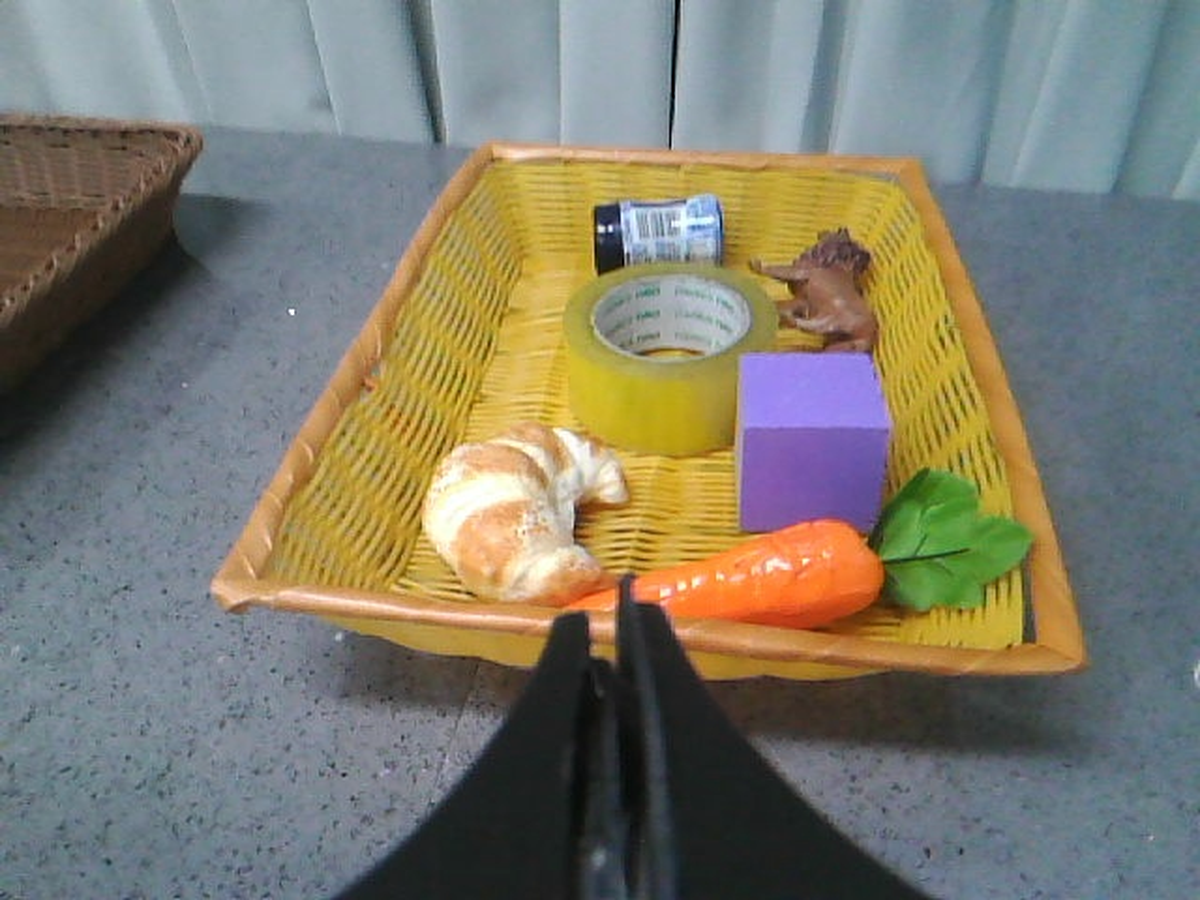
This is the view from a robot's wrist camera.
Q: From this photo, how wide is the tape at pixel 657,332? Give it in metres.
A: 0.084 metres.
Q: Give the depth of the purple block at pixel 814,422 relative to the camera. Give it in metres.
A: 0.380 metres.
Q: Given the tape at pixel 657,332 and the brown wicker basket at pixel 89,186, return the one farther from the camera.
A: The brown wicker basket.
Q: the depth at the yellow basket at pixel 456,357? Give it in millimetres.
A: 501 millimetres.
